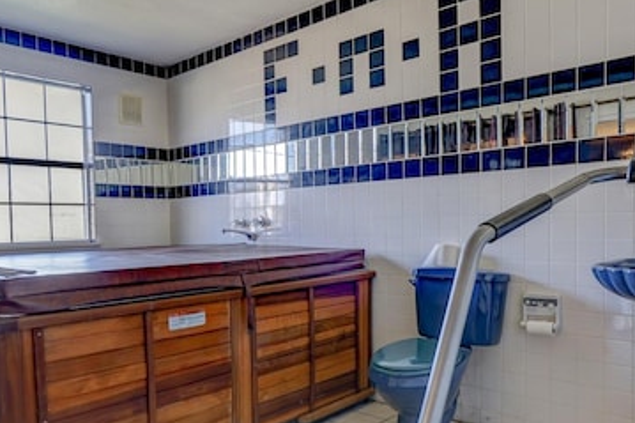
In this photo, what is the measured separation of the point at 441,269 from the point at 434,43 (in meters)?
1.32

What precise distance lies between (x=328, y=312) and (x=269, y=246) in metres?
0.90

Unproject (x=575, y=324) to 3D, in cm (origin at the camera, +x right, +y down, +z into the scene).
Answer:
(127, 57, 285)

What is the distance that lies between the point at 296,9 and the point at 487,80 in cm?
153

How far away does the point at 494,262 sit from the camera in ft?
10.2

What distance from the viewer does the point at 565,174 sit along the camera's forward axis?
9.43 ft

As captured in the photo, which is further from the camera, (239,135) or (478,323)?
(239,135)

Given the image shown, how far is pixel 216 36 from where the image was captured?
4.41 metres

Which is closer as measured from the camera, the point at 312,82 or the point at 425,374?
the point at 425,374

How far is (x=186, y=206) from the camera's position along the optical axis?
491 centimetres

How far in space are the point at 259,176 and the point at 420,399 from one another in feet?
7.34

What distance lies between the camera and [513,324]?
10.00ft

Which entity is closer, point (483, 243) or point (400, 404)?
point (483, 243)

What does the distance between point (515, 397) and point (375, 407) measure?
86cm

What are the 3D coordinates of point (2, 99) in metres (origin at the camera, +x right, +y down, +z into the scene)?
(-2.35, -0.83, 4.05)

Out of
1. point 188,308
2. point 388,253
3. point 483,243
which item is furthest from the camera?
point 388,253

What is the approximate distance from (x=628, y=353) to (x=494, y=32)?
1.75 metres

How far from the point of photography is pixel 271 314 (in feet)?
9.58

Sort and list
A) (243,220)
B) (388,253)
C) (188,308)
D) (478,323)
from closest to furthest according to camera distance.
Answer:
(188,308) → (478,323) → (388,253) → (243,220)

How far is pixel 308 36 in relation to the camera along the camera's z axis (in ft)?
13.0

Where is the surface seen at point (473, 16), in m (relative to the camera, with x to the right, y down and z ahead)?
(0.84, -1.06, 3.20)

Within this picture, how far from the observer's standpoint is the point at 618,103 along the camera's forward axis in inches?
109

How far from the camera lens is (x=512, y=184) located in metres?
3.04
